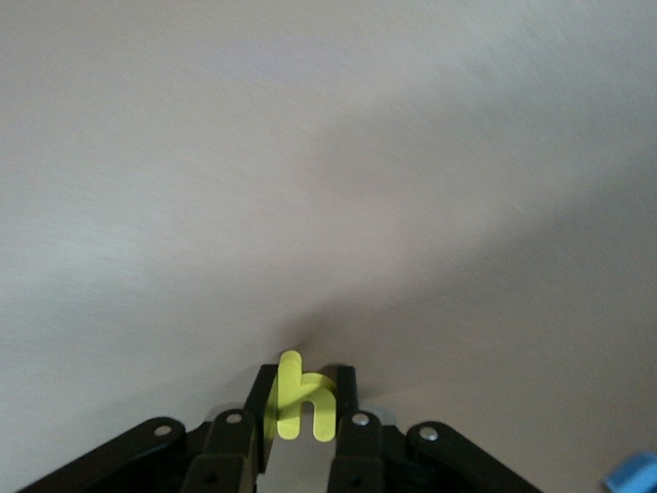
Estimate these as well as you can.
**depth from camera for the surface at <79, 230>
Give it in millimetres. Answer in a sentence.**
From where the picture was taken, the surface at <79, 230> is about 158 mm away.

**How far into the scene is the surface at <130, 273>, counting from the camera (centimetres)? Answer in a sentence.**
The surface at <130, 273> lies at roughly 16.0 cm from the camera.

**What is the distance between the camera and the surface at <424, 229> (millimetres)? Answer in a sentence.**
Looking through the camera, the surface at <424, 229> is about 154 mm away.

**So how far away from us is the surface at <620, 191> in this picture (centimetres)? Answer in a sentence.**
The distance from the camera to the surface at <620, 191> is 14.9 cm.

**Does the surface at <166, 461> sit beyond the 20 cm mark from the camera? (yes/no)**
No

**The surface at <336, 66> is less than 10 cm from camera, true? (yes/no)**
No

